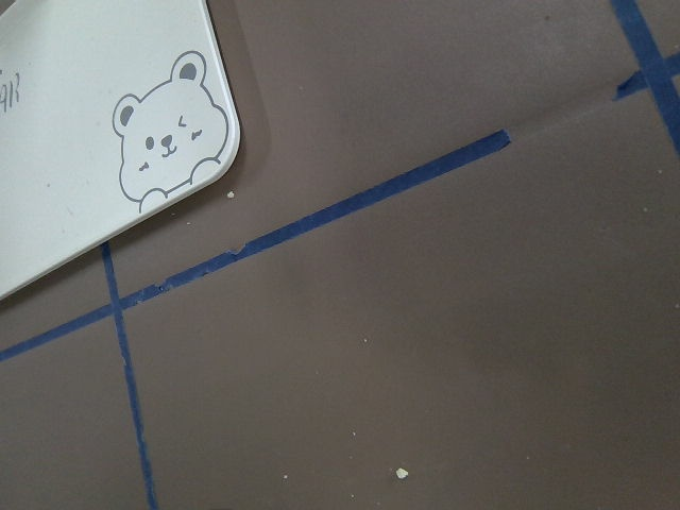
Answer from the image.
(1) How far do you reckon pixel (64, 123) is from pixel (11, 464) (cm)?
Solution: 31.9 cm
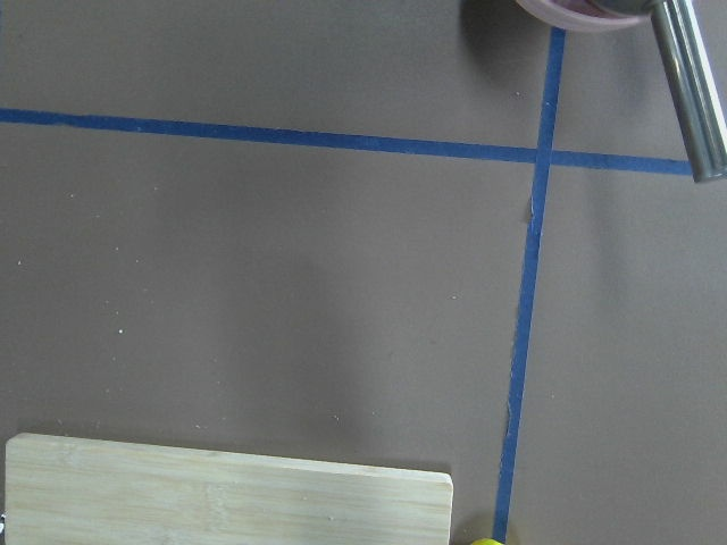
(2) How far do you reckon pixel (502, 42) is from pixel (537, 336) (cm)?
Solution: 20.8 cm
